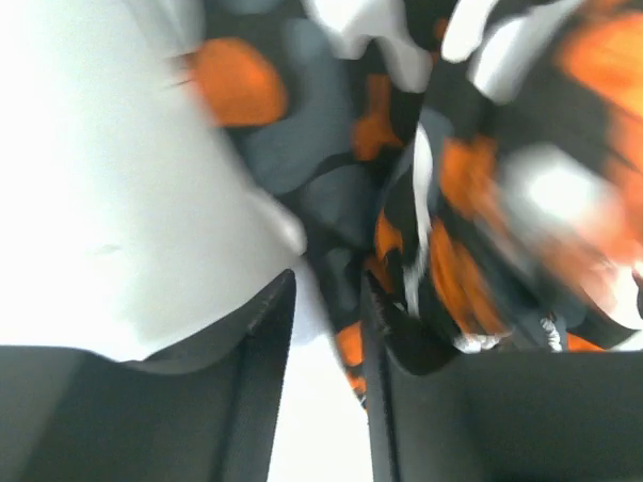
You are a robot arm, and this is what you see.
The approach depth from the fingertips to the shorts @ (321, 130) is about 0.02 m.
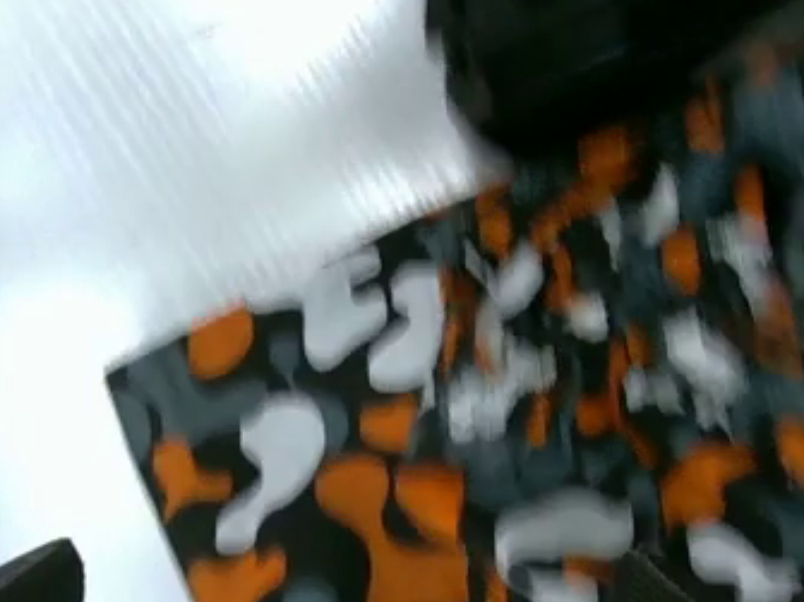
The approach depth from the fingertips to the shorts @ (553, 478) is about 0.10 m.
